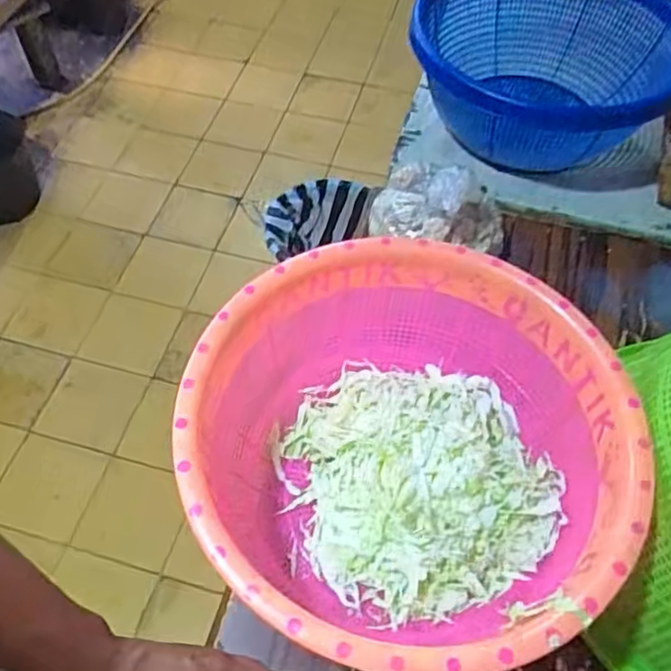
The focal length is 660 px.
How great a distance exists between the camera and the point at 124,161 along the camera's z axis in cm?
182.4

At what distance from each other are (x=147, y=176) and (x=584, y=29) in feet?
4.226

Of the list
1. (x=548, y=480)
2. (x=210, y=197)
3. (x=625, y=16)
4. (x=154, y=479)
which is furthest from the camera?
(x=210, y=197)

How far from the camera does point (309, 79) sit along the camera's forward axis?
6.335 ft

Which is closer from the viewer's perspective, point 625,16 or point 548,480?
point 548,480

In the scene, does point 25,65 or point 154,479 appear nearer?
point 154,479

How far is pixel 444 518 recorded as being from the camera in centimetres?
50.9

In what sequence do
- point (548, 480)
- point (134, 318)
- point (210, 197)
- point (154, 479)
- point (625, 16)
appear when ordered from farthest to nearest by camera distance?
1. point (210, 197)
2. point (134, 318)
3. point (154, 479)
4. point (625, 16)
5. point (548, 480)

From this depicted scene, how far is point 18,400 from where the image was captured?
55.44 inches

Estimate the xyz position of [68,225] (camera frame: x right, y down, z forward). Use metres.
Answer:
(-0.677, -0.279, 1.649)

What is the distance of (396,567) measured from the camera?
525mm

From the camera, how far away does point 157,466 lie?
1.345m

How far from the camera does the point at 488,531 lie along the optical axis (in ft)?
1.664

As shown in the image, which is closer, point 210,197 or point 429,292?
point 429,292

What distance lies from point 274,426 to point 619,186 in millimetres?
495

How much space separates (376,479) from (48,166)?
5.487ft

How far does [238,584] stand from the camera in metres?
0.394

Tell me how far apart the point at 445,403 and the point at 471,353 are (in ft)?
0.163

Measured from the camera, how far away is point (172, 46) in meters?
2.038

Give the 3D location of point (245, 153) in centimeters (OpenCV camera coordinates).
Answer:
(-25.1, -50.4, 181.8)

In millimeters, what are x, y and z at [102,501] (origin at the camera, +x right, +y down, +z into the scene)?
(-461, 329, 1289)

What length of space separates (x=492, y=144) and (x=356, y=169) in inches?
43.52

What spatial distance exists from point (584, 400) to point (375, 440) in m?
0.171
